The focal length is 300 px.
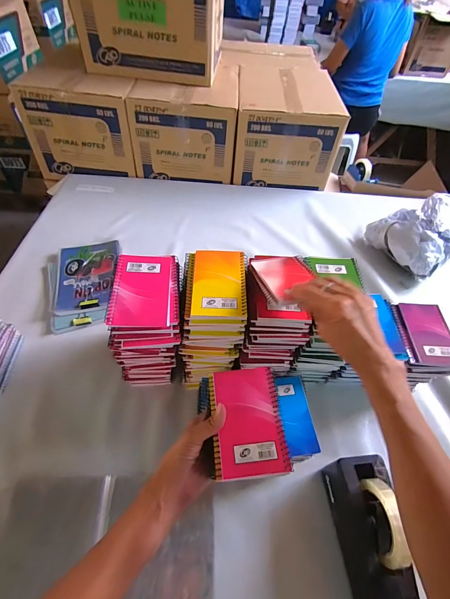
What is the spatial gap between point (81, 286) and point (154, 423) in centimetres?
39.2

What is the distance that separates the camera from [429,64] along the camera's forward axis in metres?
2.044

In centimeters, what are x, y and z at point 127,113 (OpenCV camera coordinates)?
(-30.8, -58.8, 94.6)

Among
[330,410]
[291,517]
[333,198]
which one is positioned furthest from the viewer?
[333,198]

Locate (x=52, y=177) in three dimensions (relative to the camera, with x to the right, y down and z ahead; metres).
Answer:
(-0.660, -0.467, 1.143)

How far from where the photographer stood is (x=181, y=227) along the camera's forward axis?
0.930 meters

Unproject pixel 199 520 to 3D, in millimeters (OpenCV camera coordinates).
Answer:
(-43, 368, 496)

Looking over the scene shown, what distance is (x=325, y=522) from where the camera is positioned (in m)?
0.501

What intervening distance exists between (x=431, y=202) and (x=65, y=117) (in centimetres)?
116.1

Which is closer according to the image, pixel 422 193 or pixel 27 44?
pixel 422 193

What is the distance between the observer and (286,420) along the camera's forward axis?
0.515m

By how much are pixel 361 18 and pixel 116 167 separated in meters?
1.568

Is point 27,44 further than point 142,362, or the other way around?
point 27,44

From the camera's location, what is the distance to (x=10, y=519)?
0.480 metres

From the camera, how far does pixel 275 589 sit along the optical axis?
451 millimetres

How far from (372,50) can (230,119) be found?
4.521ft

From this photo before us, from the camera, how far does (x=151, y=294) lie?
44.0 centimetres

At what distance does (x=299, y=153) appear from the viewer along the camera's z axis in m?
1.012

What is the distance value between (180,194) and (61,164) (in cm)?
44.3

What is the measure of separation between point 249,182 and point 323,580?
1.085 meters

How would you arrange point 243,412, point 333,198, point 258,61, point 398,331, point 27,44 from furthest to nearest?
point 27,44 → point 258,61 → point 333,198 → point 398,331 → point 243,412

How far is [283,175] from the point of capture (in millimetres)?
1075

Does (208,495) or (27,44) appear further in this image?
(27,44)
